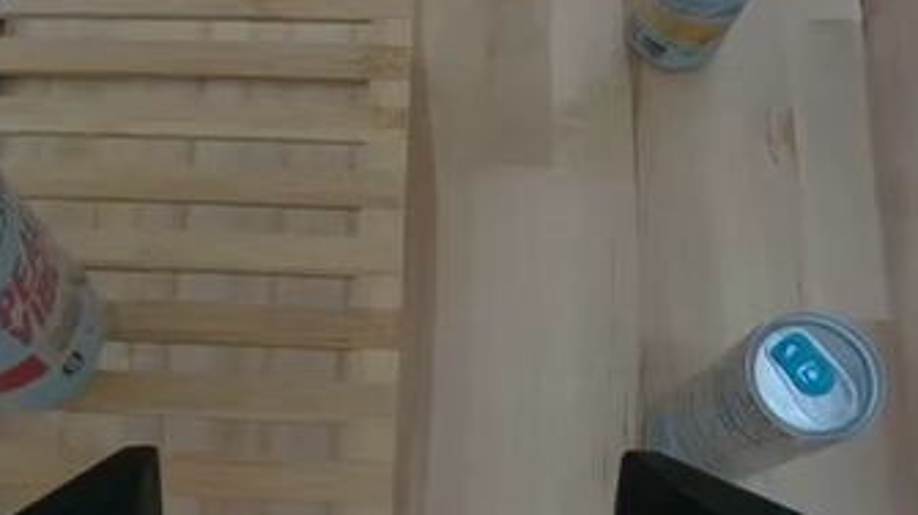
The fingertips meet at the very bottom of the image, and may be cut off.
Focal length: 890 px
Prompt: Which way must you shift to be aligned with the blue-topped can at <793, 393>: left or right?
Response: right

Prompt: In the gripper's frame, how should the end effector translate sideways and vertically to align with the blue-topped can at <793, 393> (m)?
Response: right: 0.16, down: 0.08

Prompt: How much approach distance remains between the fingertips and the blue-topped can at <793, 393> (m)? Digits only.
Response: 0.21

